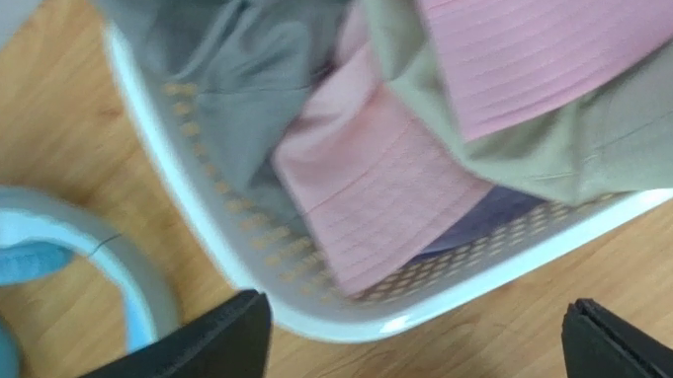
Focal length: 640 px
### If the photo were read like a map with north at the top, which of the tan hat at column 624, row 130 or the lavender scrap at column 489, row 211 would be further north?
the tan hat

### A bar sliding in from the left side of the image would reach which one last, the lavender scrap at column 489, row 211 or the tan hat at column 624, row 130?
the tan hat

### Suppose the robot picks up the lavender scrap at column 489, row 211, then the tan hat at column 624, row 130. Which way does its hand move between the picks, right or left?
right

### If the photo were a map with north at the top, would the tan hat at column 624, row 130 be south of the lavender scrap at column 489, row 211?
no

